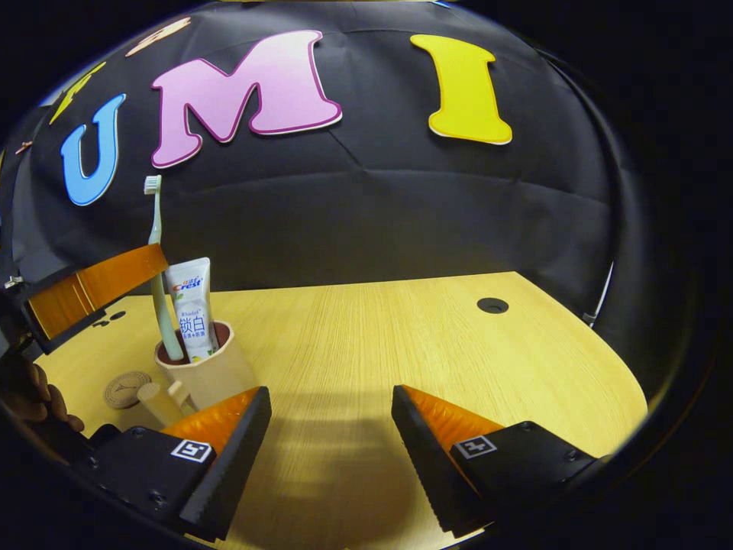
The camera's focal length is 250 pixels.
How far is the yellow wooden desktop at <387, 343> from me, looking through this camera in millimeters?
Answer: ~275 mm
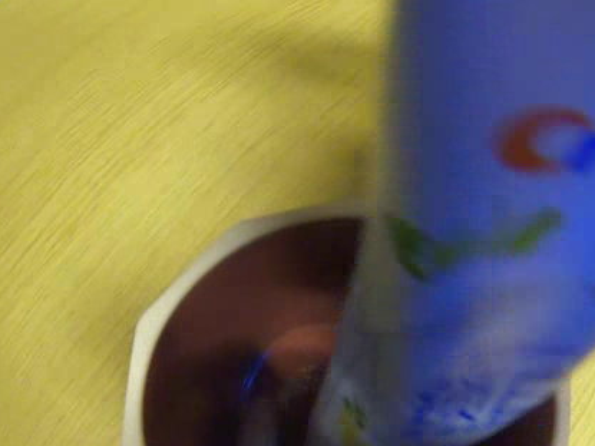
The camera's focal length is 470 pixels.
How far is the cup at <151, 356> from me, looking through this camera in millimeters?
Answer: ~74 mm
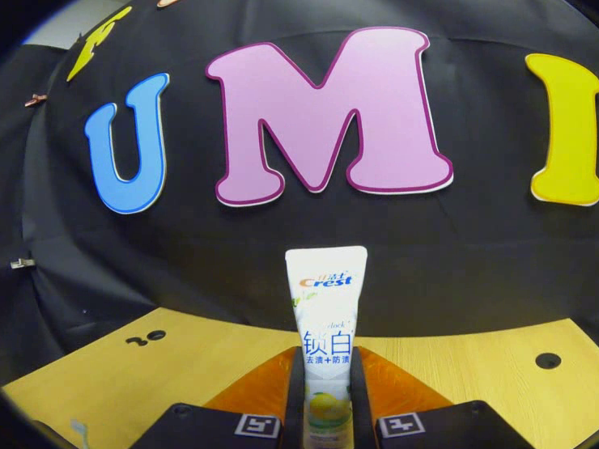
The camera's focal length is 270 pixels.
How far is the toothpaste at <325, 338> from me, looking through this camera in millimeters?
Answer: ~121 mm
